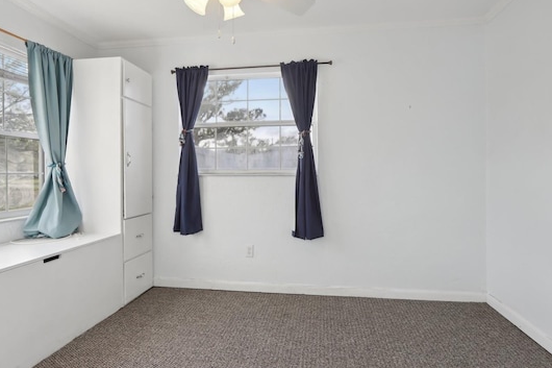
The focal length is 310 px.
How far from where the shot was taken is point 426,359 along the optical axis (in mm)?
1993

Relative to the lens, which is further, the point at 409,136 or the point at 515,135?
the point at 409,136

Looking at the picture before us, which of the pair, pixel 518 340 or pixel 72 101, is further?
pixel 72 101

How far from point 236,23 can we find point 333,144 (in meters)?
1.45

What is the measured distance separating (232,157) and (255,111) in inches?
21.2

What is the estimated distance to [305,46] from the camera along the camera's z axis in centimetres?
298

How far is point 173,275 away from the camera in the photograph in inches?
129

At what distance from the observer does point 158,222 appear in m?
3.28

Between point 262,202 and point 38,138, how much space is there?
6.81ft

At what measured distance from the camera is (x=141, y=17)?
272 centimetres

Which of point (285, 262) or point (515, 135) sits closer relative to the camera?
point (515, 135)

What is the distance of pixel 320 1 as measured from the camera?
2.46 meters

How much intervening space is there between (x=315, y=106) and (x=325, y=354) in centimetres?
208

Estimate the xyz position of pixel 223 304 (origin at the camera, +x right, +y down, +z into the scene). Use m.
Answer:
(-0.47, 1.08, 2.81)

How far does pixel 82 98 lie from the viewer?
2.77 m

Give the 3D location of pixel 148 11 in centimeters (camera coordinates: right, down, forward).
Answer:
(-110, -148, 263)

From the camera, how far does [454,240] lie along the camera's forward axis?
2874 millimetres

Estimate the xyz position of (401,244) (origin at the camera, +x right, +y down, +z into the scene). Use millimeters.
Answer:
(1189, 569, 2939)

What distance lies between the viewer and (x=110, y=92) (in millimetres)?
2742

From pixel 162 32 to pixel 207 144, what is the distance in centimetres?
118

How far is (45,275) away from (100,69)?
1.76 metres
